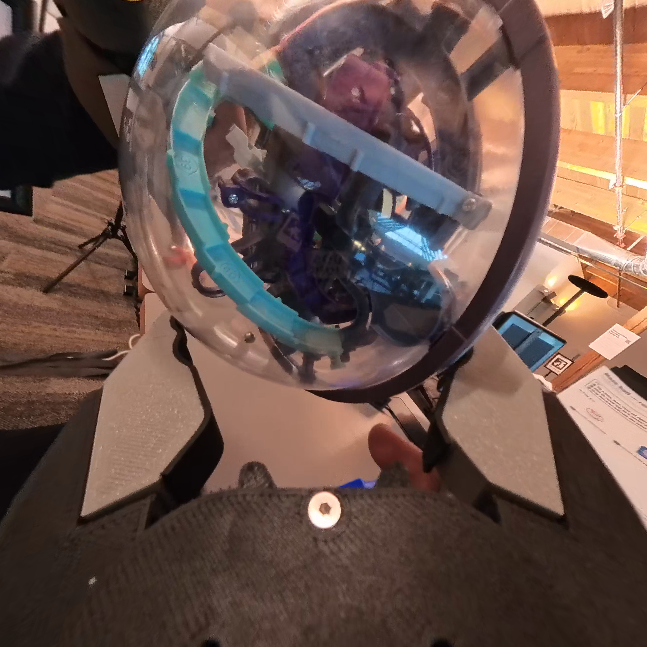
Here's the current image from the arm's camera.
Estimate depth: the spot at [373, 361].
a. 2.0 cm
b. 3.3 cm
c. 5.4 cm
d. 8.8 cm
d
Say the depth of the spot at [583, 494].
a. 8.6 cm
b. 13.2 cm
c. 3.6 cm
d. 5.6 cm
d
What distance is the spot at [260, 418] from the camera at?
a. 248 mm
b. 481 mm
b
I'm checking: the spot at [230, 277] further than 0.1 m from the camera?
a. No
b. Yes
a
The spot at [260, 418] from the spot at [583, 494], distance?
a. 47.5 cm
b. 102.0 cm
a
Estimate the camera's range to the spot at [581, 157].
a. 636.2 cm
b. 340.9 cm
b
